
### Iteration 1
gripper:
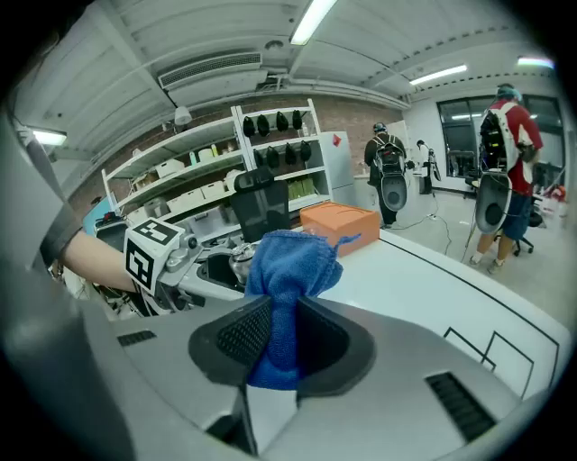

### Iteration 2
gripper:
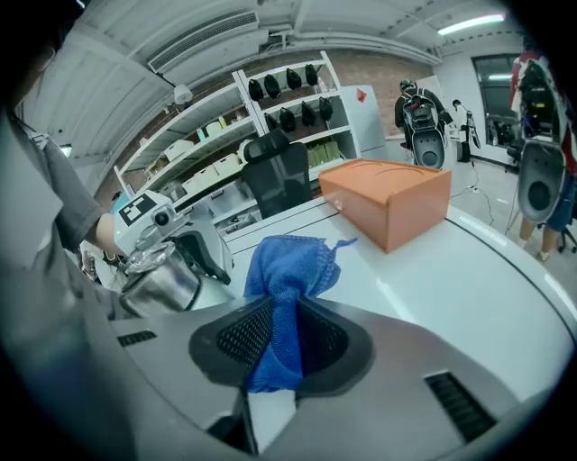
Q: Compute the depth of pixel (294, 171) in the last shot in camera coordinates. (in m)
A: The range from the camera to pixel (294, 171) in the last shot is 0.93 m.
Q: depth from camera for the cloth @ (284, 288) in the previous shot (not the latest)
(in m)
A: From the lens, the cloth @ (284, 288) in the previous shot (not the latest) is about 0.10 m away.
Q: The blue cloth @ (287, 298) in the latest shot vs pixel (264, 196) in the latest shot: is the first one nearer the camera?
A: yes
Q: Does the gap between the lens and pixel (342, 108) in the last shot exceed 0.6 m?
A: yes
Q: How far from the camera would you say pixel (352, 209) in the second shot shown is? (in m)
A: The camera sees pixel (352, 209) in the second shot shown at a depth of 0.22 m.
